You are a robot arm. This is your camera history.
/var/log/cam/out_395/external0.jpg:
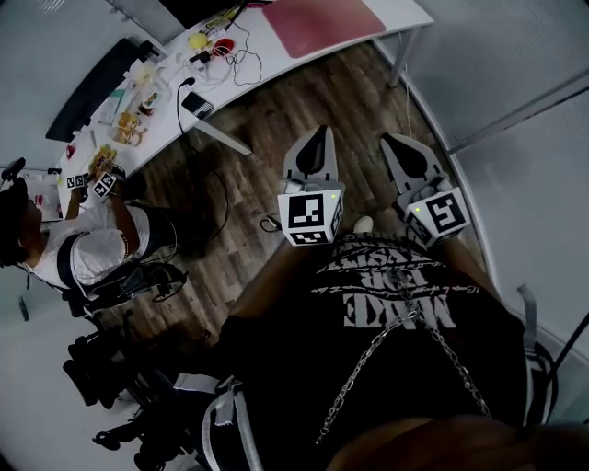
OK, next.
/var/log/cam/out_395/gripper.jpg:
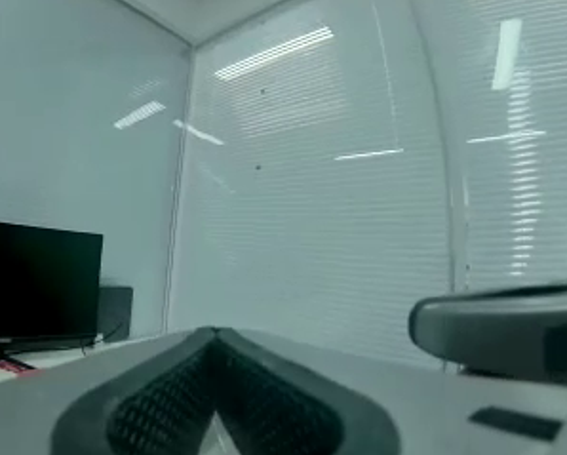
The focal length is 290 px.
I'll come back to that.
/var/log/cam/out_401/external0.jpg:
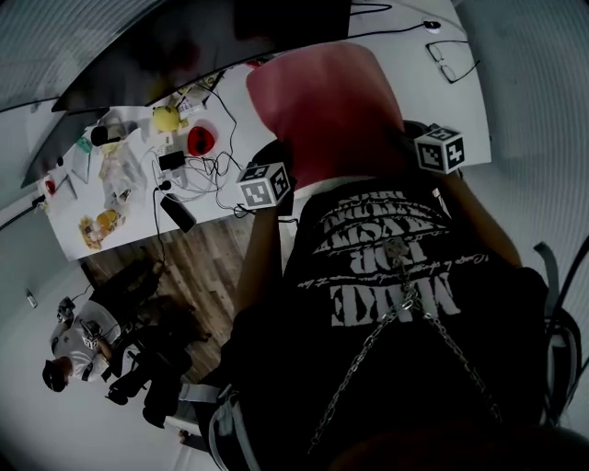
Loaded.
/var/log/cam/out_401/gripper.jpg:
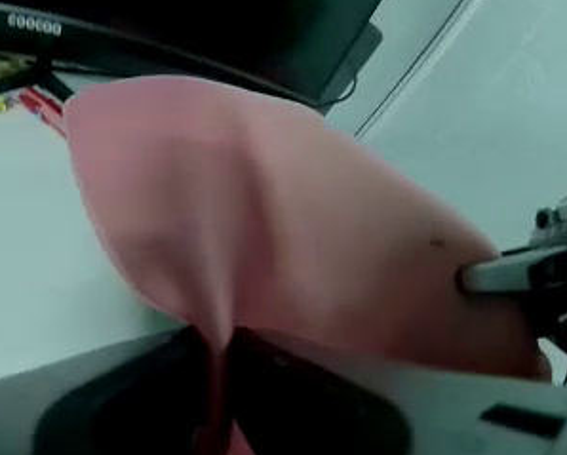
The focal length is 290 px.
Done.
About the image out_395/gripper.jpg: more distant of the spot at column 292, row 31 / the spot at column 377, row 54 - The spot at column 292, row 31
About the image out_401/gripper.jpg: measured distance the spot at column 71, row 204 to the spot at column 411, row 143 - 75.9 cm
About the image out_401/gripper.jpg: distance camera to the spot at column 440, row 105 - 66.2 cm
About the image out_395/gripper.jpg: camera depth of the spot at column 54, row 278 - 71.7 cm
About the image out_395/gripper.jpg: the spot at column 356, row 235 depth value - 95.2 cm
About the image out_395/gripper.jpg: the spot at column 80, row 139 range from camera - 91.6 cm
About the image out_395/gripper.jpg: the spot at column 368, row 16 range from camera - 96.3 cm
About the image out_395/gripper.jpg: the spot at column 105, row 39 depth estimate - 95.4 cm
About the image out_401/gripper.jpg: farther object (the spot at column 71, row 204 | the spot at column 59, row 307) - The spot at column 71, row 204
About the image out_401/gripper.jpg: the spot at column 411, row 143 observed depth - 72.4 cm
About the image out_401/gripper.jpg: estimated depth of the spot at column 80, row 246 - 18.3 cm
